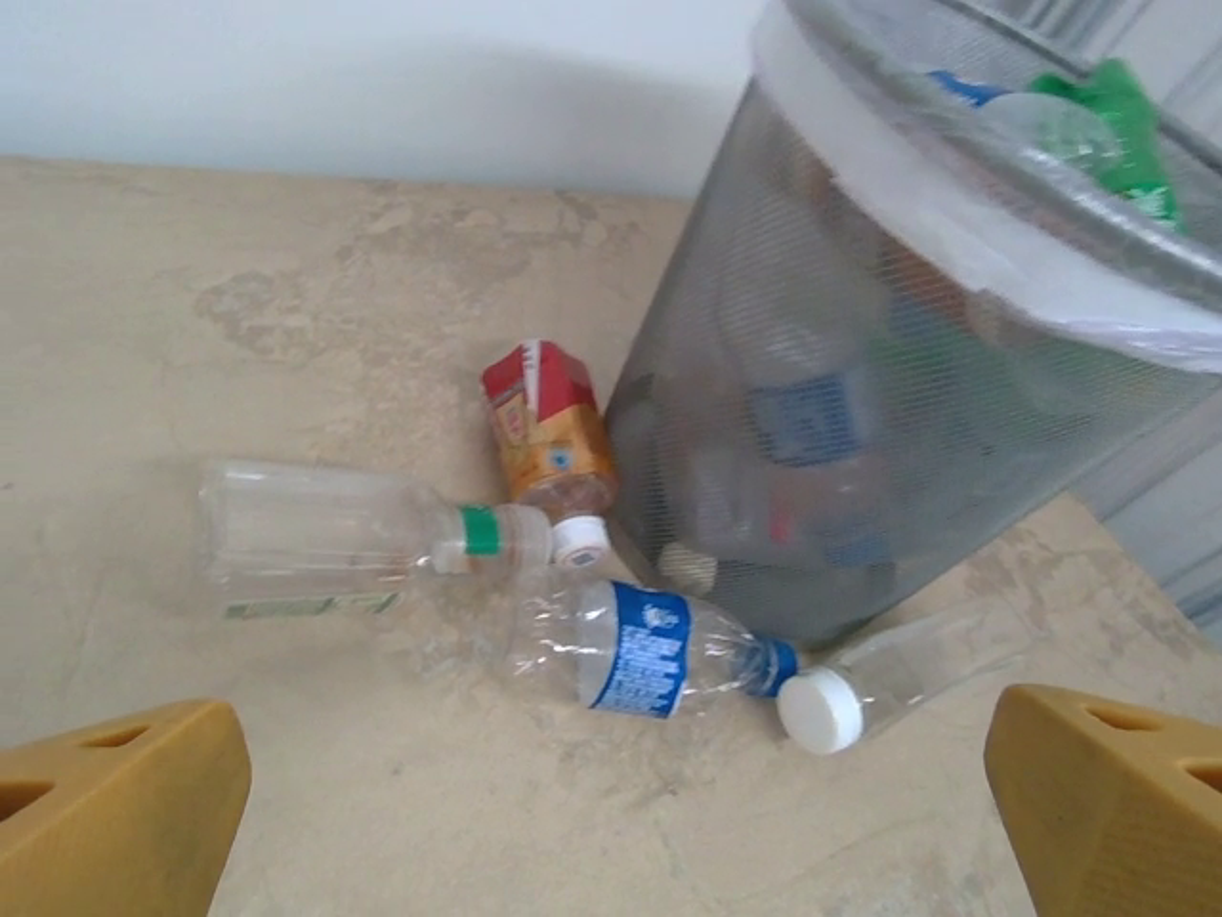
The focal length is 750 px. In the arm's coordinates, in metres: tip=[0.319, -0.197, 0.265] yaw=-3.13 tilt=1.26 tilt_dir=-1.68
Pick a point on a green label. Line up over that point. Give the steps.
Green label: at (482, 526)
Where the gripper would land: below the image
Error right in the image ≈ 0.010 m
Error up in the image ≈ 0.185 m
Image right, in the arm's axes = (cos(yaw), sin(yaw)) = (cos(-3.13), sin(-3.13)) = (-1.000, -0.012)
Image up, in the arm's axes = (-sin(yaw), cos(yaw)) = (0.012, -1.000)
Move = error right · image right + error up · image up = 0.010 · (-1.000, -0.012) + 0.185 · (0.012, -1.000) = (-0.008, -0.185) m
Target = tip + move = (0.319, -0.197) + (-0.008, -0.185) = (0.311, -0.382) m
Distance to move = √((-0.008)² + (-0.185)²) = 0.185 m
Lined up to begin with (within 0.02 m)? 0.185 ≥ 0.02, so no
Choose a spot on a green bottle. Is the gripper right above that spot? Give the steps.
Green bottle: at (1114, 94)
Where the gripper would land: below the image
Error right in the image ≈ 0.211 m
Error up in the image ≈ 0.293 m
Image right, in the arm's axes = (cos(yaw), sin(yaw)) = (cos(-3.13), sin(-3.13)) = (-1.000, -0.012)
Image up, in the arm's axes = (-sin(yaw), cos(yaw)) = (0.012, -1.000)
Move = error right · image right + error up · image up = 0.211 · (-1.000, -0.012) + 0.293 · (0.012, -1.000) = (-0.207, -0.296) m
Target = tip + move = (0.319, -0.197) + (-0.207, -0.296) = (0.112, -0.493) m
Distance to move = √((-0.207)² + (-0.296)²) = 0.361 m
Lined up (within 0.02 m)? 0.361 ≥ 0.02, so no
